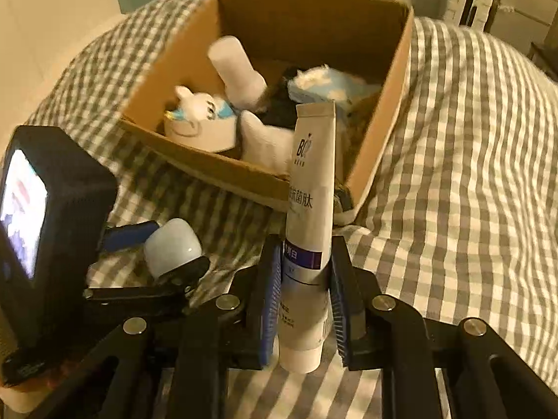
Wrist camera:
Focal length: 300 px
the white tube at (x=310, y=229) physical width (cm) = 1.7
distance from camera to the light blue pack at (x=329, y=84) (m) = 0.259
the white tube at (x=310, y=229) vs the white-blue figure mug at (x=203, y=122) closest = white tube
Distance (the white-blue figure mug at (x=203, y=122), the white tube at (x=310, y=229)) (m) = 0.195
